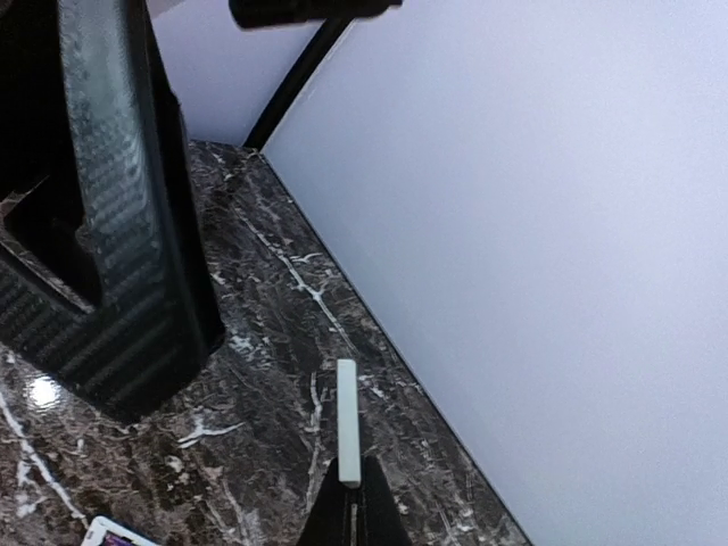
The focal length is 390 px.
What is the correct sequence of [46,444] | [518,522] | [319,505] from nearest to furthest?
[319,505]
[46,444]
[518,522]

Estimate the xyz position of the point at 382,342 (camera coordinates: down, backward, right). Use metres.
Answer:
(0.103, -0.575, 0.044)

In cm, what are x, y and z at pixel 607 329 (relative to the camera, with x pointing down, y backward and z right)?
(7.2, -42.9, 33.1)

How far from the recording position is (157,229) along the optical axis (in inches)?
1.82

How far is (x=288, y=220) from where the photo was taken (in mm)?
640

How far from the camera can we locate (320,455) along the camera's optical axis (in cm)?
37.8

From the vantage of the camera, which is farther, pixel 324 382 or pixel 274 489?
pixel 324 382

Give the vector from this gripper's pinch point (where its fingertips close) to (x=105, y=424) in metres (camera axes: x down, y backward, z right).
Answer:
(0.073, -0.167, -0.205)

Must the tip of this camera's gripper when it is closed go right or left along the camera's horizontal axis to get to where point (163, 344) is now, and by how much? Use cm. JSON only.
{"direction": "left", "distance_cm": 2.6}

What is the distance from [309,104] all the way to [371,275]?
1.156 feet

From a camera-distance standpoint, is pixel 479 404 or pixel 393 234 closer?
pixel 479 404

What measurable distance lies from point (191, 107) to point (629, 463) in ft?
2.944

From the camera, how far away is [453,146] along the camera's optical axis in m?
0.540

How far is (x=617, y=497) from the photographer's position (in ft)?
1.355

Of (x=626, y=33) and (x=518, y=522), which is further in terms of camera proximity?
(x=518, y=522)

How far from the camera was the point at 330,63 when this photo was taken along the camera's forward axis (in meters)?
0.664

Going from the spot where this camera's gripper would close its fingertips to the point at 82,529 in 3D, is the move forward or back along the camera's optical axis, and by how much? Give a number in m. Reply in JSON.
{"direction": "forward", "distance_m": 0.100}

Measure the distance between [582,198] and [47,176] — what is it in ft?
1.723

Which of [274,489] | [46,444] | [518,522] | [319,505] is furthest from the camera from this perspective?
[518,522]

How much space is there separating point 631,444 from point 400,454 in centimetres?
32.6

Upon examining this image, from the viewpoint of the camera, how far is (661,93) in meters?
0.352

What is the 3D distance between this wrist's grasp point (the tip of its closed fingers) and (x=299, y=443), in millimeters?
311

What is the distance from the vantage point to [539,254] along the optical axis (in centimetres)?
48.0

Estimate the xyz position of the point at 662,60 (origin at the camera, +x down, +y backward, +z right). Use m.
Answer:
(-0.275, -0.340, 0.399)

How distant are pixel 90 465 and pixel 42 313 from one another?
0.949 feet

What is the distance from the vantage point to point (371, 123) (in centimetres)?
62.1
